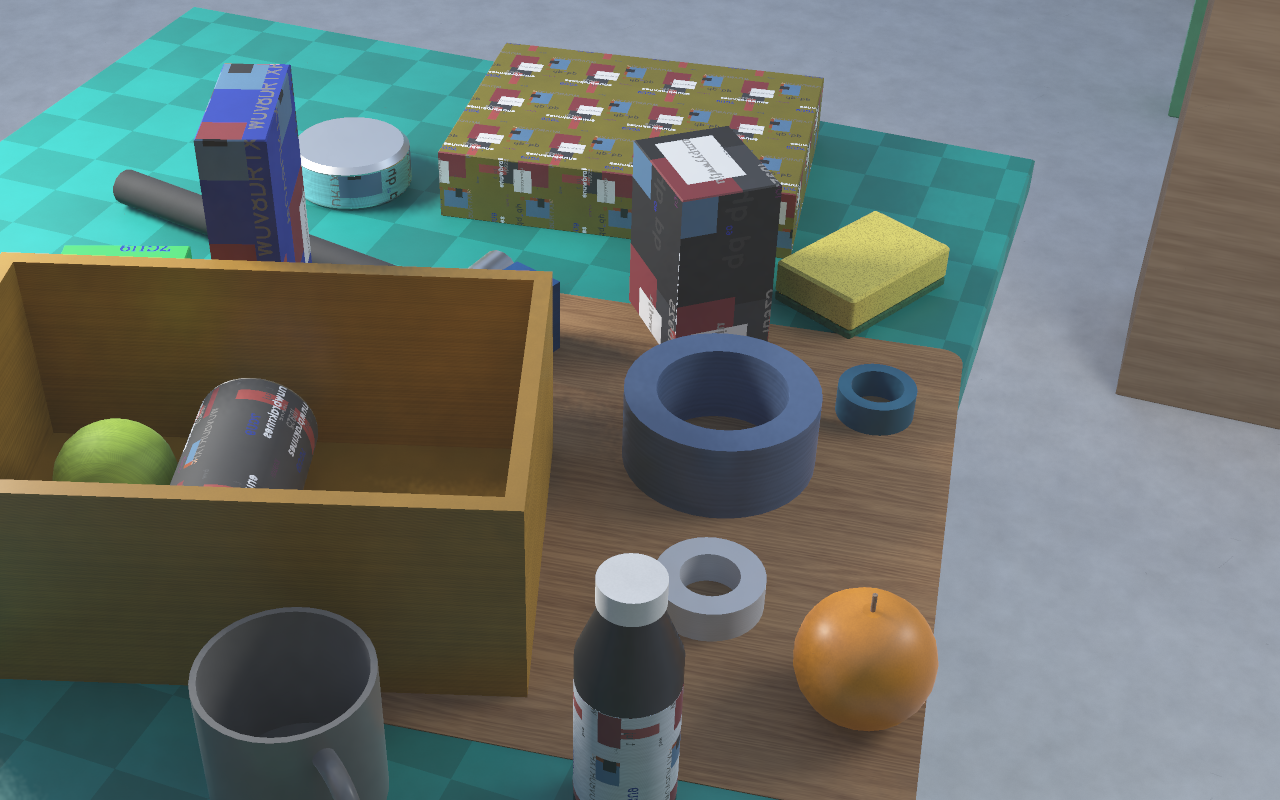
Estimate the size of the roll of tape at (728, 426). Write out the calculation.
Real size: about 10.9 cm
Edges: (623, 419), (818, 432)
Apparent size = sqrt((818 - 623)^2 + (432 - 419)^2) = 195 px
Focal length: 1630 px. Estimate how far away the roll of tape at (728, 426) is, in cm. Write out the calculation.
Distance = focal length * real size / apparent size = 1630 * 10.9 / 195 = 91.1 cm
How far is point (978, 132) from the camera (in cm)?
281.7
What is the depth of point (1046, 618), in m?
1.861
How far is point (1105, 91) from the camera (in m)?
2.960
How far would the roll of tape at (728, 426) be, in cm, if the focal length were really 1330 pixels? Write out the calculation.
Distance = focal length * real size / apparent size = 1330 * 10.9 / 195 = 74.3 cm
